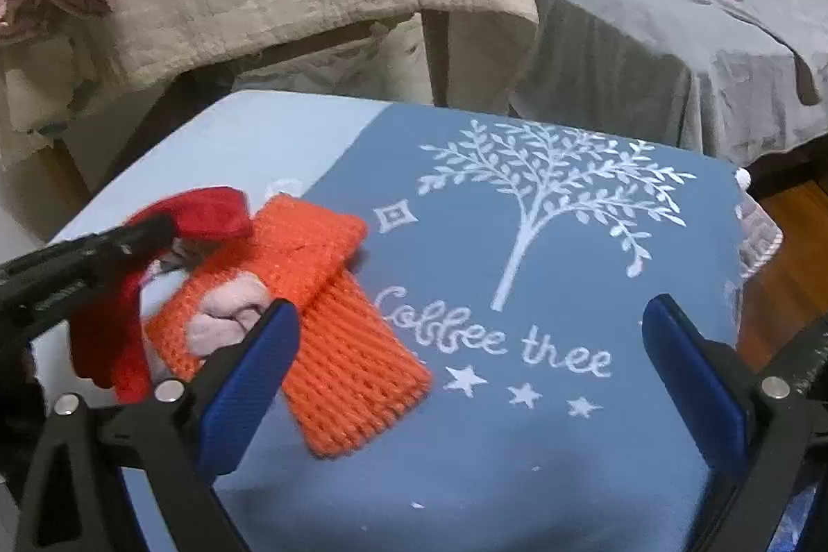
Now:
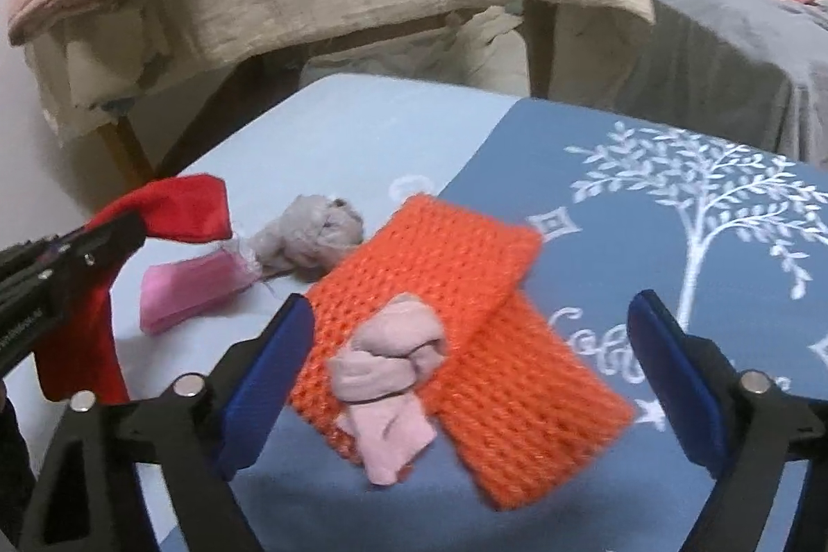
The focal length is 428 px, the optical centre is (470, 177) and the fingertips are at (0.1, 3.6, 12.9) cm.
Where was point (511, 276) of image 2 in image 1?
[333, 258]
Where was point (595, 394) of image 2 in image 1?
[398, 358]
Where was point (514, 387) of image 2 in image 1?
[335, 353]
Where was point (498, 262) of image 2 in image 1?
[325, 246]
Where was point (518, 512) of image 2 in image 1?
[337, 462]
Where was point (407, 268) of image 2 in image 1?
[258, 254]
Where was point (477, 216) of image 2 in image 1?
[317, 209]
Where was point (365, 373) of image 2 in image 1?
[205, 331]
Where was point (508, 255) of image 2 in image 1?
[333, 240]
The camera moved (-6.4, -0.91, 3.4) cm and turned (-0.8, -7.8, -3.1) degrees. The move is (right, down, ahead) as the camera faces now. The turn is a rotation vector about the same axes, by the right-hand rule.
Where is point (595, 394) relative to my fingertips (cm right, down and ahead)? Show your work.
Same point in image 1: (398, 358)
Lens distortion: too large to triangulate
Depth ≈ 15.4 cm
Right of the camera ≈ 5.1 cm
Down from the camera ≈ 8.9 cm
From the fingertips = (right, down, depth) − fingertips = (5.1, 8.9, 15.4) − (0.1, 3.6, 12.9) = (5.0, 5.3, 2.5) cm
Is that point where the fingertips would close? no
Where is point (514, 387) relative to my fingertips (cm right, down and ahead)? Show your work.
Same point in image 1: (335, 353)
Lens distortion: too large to triangulate
Depth ≈ 16.5 cm
Right of the camera ≈ 1.9 cm
Down from the camera ≈ 8.9 cm
From the fingertips = (right, down, depth) − fingertips = (1.9, 8.9, 16.5) − (0.1, 3.6, 12.9) = (1.8, 5.3, 3.6) cm
Is that point where the fingertips would close? no
